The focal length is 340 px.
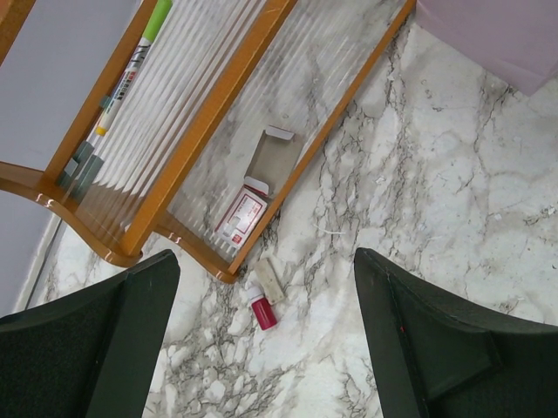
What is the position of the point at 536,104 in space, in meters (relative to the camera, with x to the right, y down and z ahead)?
(0.259, -0.112, 0.344)

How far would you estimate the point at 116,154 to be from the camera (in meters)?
0.49

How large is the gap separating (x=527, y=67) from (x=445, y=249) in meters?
0.19

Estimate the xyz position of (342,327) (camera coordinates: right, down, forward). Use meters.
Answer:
(0.068, 0.129, 0.384)

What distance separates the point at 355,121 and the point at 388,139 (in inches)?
1.78

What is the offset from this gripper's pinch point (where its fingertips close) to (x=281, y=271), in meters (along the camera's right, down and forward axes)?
(0.006, 0.051, 0.265)

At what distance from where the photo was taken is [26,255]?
0.56m

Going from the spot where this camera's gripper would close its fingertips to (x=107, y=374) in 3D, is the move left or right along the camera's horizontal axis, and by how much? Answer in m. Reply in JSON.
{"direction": "left", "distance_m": 0.038}

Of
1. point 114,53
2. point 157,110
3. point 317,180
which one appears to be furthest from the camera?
point 157,110

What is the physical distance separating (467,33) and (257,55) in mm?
215

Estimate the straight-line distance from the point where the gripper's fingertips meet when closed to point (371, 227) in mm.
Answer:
259

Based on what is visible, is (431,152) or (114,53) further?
(431,152)

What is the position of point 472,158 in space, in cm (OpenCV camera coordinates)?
(20.1, -5.8, 35.8)

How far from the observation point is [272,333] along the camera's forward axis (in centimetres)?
41.0

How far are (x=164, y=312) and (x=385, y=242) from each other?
0.29m

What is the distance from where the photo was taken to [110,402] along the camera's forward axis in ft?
0.29

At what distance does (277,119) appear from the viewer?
17.19 inches

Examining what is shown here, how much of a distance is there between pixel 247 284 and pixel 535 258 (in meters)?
0.31

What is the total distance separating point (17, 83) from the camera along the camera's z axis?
17.99 inches

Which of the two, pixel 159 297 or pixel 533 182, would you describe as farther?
pixel 533 182

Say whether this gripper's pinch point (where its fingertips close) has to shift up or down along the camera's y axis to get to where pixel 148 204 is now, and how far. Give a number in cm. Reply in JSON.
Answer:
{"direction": "up", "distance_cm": 2.7}

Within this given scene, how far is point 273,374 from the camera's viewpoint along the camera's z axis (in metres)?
0.40

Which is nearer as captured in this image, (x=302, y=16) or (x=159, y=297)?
(x=159, y=297)

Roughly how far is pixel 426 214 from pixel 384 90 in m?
0.15

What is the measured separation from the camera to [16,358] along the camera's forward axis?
5.8 cm

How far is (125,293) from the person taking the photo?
0.320 feet

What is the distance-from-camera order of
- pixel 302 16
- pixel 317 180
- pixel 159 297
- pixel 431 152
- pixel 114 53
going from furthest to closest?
pixel 302 16
pixel 317 180
pixel 431 152
pixel 114 53
pixel 159 297
